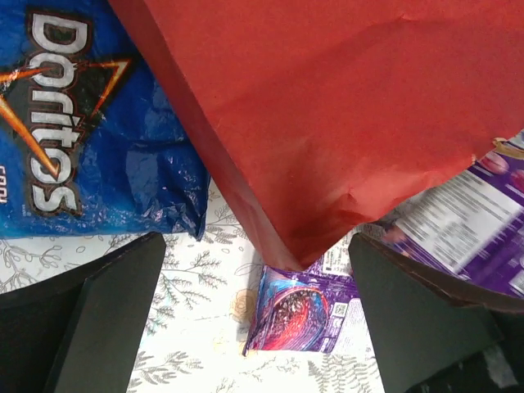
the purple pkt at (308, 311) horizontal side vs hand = Right.
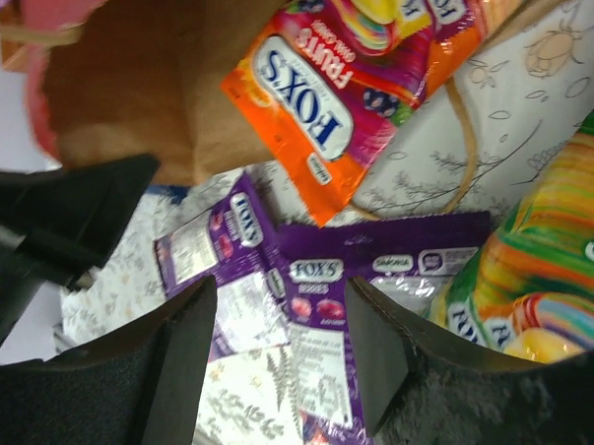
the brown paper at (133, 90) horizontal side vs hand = Left.
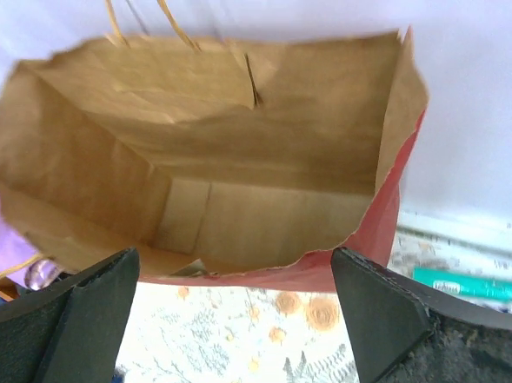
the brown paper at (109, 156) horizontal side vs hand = Left.
